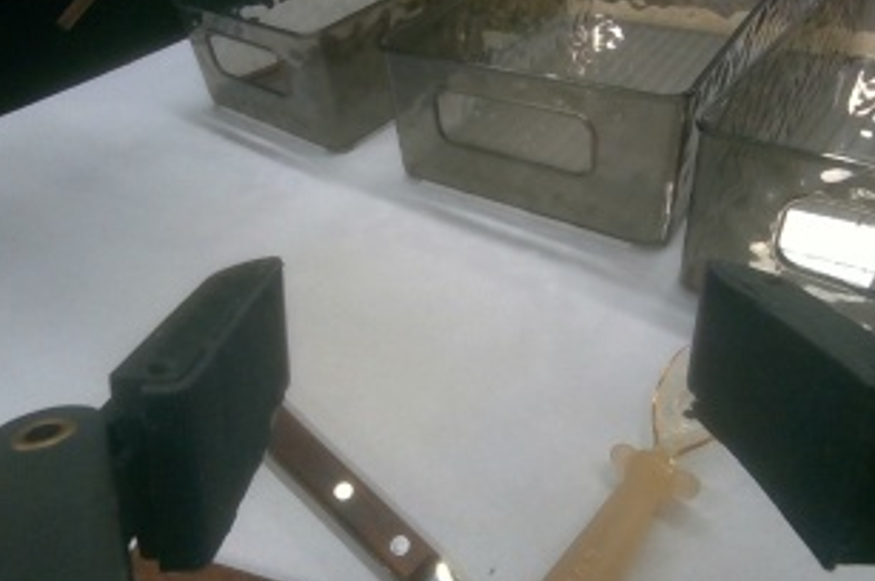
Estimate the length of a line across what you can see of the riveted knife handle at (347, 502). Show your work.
Real size ≈ 1.5 cm
Edges: (331, 519), (365, 484)
Size in pixels = √((365 - 331)² + (519 - 484)²) = 49 px
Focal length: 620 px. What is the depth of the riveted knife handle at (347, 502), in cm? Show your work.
Distance from the camera = focal length × real size / size in pixels = 620 × 1.5 / 49 = 19.0 cm
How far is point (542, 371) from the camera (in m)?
0.240
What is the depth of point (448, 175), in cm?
33.0
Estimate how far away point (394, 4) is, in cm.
36.7
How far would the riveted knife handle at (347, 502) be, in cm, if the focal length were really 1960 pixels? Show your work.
Distance from the camera = focal length × real size / size in pixels = 1960 × 1.5 / 49 = 60.0 cm
